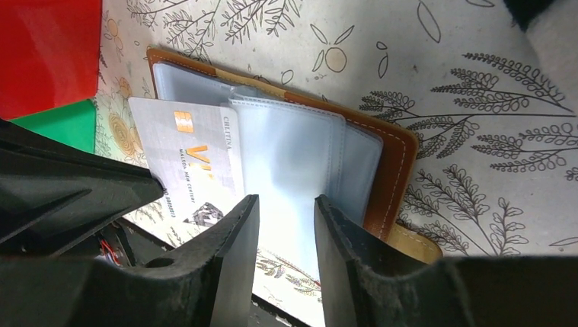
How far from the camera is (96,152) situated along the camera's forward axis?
1.153 ft

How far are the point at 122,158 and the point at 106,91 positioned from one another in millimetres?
68

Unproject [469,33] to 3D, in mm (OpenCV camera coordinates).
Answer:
(51, -36, 92)

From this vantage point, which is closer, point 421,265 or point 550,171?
point 421,265

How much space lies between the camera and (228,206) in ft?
0.614

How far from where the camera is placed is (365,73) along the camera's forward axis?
11.6cm

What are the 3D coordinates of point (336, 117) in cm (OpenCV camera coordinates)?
(1.9, -1.8, 12.9)

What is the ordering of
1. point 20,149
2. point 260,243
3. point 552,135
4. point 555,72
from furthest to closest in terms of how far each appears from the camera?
point 260,243
point 20,149
point 552,135
point 555,72

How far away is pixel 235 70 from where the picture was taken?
0.520 feet

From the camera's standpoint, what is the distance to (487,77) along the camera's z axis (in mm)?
93

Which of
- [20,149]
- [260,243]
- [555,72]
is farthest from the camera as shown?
[260,243]

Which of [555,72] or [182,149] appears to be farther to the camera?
[182,149]

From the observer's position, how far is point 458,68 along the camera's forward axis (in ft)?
0.319

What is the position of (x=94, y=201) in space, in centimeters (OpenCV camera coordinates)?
(-10.3, 2.0, 17.3)

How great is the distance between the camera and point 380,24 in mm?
106

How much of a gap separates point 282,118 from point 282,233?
0.068 meters

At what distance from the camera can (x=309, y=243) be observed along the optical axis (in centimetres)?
17.0

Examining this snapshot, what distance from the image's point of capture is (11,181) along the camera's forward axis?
0.151m

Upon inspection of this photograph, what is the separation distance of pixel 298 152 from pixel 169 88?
84 mm

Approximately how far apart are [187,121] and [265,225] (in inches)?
2.74

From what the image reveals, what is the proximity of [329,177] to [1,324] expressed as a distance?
0.395 ft

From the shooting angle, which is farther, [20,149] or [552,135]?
[20,149]

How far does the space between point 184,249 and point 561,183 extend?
10.6cm
